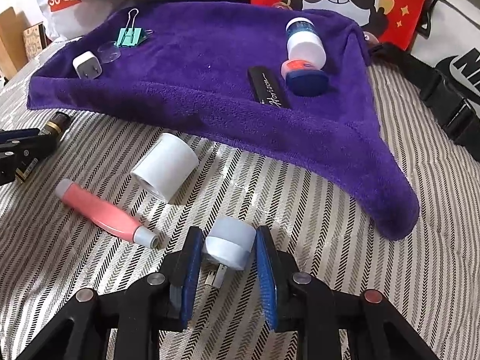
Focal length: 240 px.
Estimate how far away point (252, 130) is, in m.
0.14
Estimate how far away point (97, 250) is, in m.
0.12
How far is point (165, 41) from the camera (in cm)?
25.5
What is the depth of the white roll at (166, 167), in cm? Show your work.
Actual size ~ 2.7 cm
Opposite edges: (147, 152), (184, 181)
Size in the image = sqrt((184 - 147)**2 + (181 - 152)**2) = 47 px
Distance = focal length * actual size / size in the image = 240 * 2.7 / 47 = 13.8 cm
